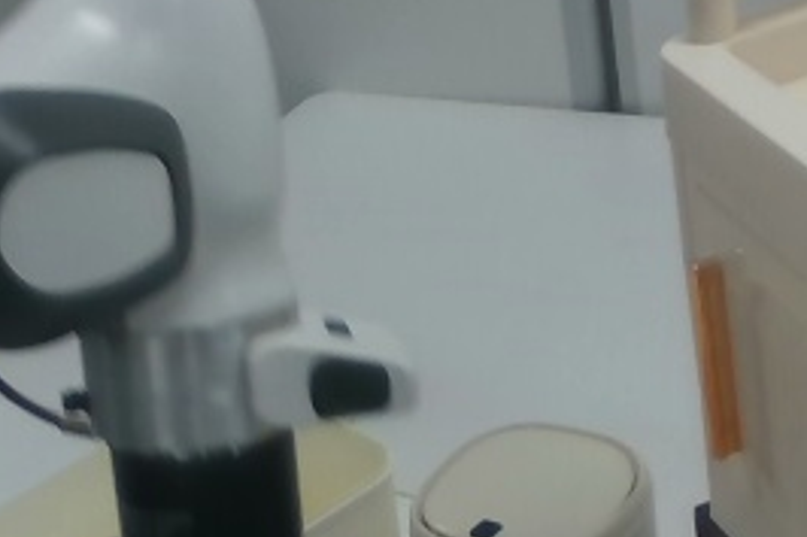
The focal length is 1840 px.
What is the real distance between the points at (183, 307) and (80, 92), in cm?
9.1
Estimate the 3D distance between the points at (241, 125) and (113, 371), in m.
0.104
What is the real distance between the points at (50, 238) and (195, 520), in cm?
14.5
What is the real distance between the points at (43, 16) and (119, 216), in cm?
8.0
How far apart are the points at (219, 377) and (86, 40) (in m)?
0.133
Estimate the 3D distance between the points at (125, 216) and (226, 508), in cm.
13.4
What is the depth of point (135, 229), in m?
0.628
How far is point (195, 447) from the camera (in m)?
0.706
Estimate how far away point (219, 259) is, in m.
0.676
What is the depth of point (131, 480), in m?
0.714
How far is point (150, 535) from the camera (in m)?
0.717
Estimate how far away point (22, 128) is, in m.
0.603
